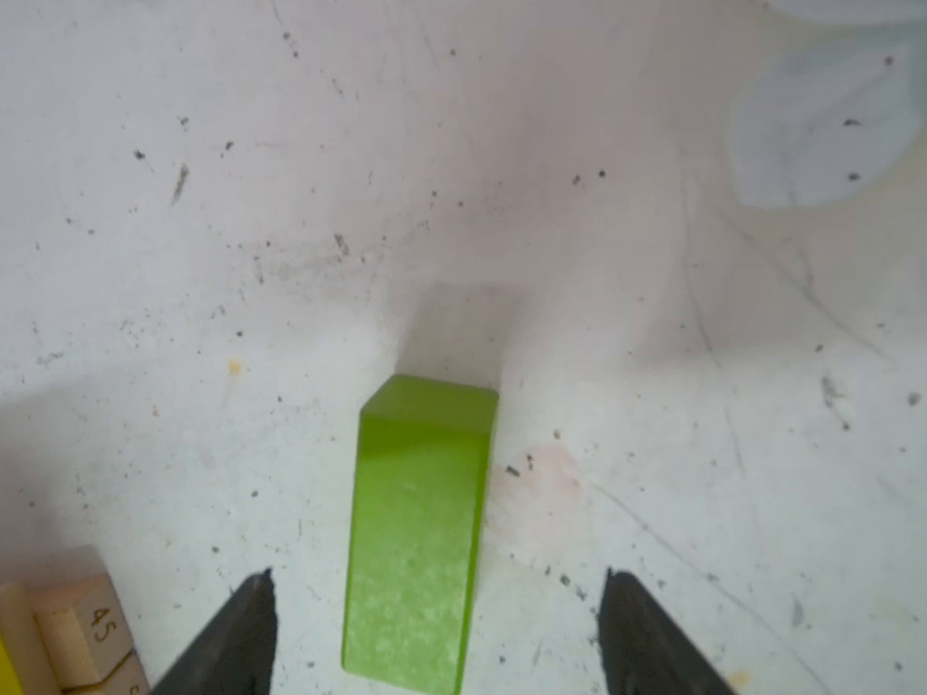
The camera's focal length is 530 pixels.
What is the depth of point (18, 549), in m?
0.176
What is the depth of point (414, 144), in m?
0.135
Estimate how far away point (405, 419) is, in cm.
11.5
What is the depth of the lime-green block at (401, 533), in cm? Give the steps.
True size ≈ 2.8 cm
Edge pixels: (352, 527), (477, 543)
Size in pixels = √((477 - 352)² + (543 - 527)²) = 126 px
Distance = focal length · true size / size in pixels = 530 · 2.8 / 126 = 11.8 cm
